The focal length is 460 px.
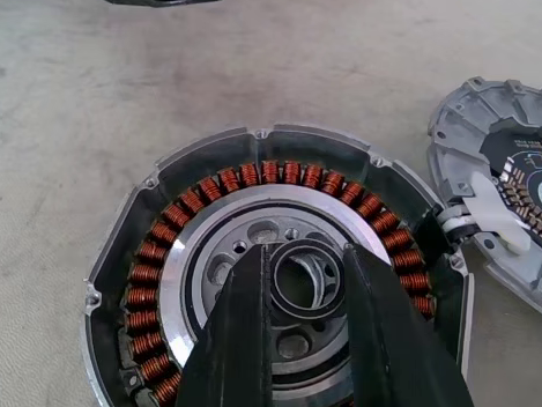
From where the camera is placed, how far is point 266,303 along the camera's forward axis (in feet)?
0.26

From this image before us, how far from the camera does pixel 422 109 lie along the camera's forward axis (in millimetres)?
167

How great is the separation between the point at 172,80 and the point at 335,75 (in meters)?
0.06

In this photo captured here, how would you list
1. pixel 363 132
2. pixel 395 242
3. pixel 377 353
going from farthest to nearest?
pixel 363 132 > pixel 395 242 > pixel 377 353

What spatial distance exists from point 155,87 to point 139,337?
10.0cm

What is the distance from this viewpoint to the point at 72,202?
0.467 feet

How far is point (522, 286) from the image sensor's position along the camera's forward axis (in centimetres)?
10.9

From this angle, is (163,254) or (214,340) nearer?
(214,340)

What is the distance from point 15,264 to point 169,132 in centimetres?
6.4

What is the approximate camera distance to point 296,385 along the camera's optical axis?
93 millimetres

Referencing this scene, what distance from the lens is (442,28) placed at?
0.19 meters

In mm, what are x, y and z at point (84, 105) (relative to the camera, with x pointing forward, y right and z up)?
(163, -68, 36)

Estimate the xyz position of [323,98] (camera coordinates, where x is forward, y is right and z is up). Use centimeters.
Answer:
(16.8, 1.9, 3.9)

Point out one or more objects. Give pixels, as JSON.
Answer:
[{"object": "motor housing", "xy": [218, 269]}]

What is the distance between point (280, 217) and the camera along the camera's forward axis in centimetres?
11.1

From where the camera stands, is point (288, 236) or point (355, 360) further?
point (288, 236)

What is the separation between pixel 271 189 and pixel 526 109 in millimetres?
96

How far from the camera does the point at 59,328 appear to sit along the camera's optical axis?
123 mm
